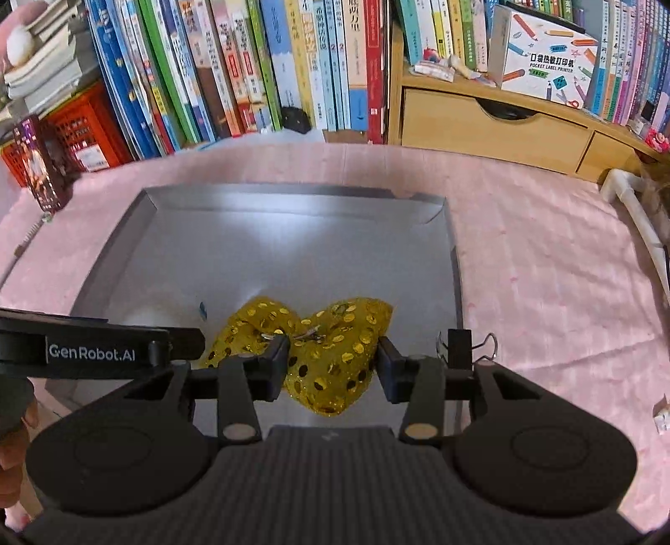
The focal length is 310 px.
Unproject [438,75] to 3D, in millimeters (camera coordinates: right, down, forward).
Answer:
(107, -194, 259)

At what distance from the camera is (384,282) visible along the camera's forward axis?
22.8 centimetres

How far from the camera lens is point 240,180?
31.6 centimetres

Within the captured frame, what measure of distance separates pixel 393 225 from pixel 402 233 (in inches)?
0.44

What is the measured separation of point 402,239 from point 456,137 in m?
0.15

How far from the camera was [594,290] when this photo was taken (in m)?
0.21

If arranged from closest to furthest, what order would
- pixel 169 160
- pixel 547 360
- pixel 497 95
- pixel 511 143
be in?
pixel 547 360 < pixel 497 95 < pixel 511 143 < pixel 169 160

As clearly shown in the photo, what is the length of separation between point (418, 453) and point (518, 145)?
1.153 feet

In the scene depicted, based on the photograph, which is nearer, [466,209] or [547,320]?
[547,320]

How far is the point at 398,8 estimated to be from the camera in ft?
0.77

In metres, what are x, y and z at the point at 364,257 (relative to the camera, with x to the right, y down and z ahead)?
(0.025, -0.008, 0.241)

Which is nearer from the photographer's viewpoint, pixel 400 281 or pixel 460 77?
pixel 400 281

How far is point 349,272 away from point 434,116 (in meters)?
0.19

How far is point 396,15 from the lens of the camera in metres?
0.24

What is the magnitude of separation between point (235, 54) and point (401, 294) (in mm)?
321

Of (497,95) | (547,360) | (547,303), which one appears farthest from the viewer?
(497,95)

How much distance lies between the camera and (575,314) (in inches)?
7.87

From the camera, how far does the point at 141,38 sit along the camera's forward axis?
0.779 feet

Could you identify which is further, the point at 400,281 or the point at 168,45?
the point at 168,45

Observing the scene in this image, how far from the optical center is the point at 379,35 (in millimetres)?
240

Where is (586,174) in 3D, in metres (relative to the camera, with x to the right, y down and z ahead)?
(0.326, -0.119, 0.287)

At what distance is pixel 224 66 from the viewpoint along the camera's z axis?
0.983ft

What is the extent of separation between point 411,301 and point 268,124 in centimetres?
29.5
